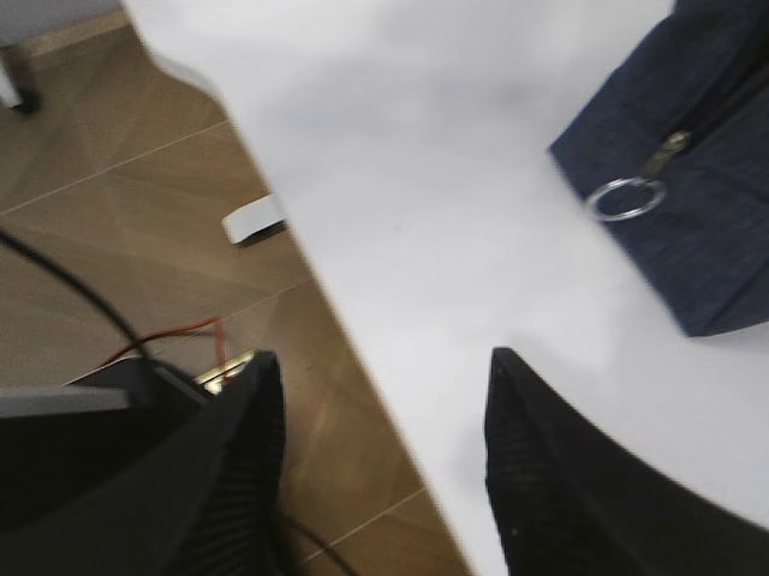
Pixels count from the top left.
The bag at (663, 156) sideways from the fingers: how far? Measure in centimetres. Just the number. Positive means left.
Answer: -11.4
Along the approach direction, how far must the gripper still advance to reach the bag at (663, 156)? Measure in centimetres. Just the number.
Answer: 12.9
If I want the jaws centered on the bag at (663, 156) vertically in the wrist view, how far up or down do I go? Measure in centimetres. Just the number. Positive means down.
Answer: -1.6
